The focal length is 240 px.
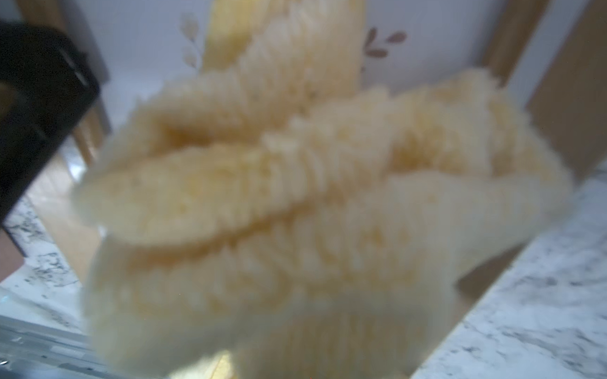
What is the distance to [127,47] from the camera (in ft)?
0.23

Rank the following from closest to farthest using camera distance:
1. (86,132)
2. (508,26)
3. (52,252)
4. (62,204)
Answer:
(508,26)
(86,132)
(62,204)
(52,252)

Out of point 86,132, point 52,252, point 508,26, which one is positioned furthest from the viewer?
point 52,252

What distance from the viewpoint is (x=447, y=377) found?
0.15 m

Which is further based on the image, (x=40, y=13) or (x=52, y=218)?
(x=52, y=218)

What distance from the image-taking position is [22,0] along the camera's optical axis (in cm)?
6.4

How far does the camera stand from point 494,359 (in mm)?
134

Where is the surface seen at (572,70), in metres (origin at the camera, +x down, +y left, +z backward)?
(-0.029, -0.070, -0.063)

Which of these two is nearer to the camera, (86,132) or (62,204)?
(86,132)

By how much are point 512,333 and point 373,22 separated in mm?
147

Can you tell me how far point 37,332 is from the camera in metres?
0.20

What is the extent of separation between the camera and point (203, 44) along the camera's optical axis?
0.214ft

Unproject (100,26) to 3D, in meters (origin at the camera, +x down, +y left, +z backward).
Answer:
(-0.045, 0.060, -0.067)

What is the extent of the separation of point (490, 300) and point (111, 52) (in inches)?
6.73

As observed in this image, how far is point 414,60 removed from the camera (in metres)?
0.06

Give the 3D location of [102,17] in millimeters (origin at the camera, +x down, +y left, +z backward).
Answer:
(-46, 58, -65)

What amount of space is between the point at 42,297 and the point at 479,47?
0.27 metres

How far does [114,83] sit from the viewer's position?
75 millimetres

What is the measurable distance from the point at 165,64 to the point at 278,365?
0.277 feet

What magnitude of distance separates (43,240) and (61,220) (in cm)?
3.0

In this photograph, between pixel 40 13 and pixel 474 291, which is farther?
pixel 474 291

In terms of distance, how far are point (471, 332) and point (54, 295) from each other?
0.847ft

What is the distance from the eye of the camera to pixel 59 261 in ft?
0.44
